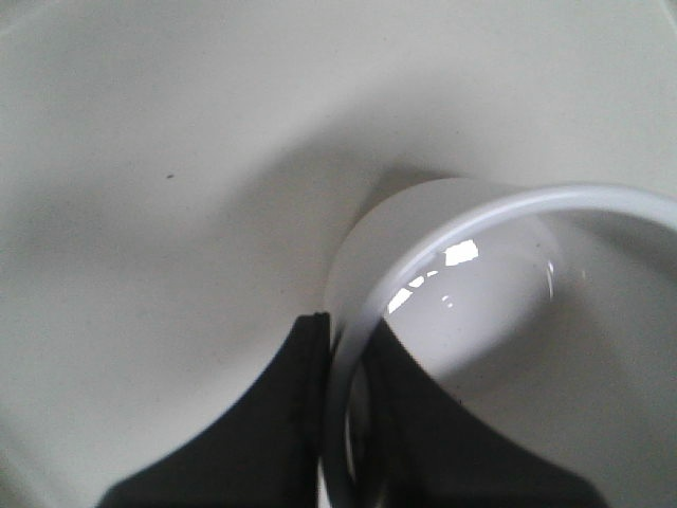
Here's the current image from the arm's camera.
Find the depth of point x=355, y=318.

10 cm.

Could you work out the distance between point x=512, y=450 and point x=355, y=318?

4 cm.

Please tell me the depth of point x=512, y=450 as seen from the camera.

7 cm.

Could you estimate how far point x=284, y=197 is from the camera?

17 cm.

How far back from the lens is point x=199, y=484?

6 cm.

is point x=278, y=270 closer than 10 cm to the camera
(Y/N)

N.

